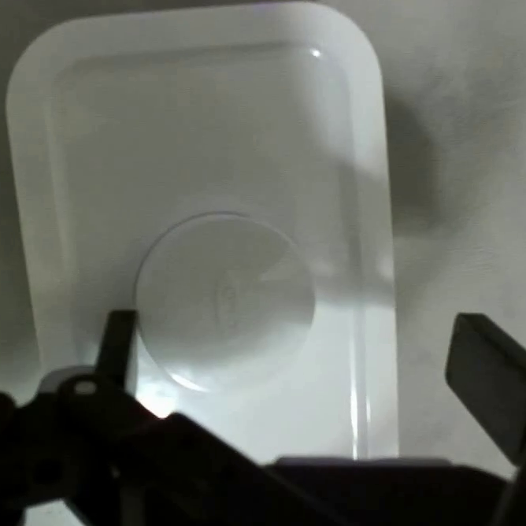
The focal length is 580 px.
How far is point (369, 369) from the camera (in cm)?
19.5
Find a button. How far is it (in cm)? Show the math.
Location: (227, 300)
Endpoints: (194, 220), (252, 383)
Apparent span = √((252 - 194)² + (383 - 220)²) = 173 px
True span ≈ 5.6 cm
Depth = focal length · true span / apparent span = 580 · 5.6 / 173 = 18.8 cm
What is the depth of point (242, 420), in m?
0.195
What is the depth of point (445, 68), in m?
0.194
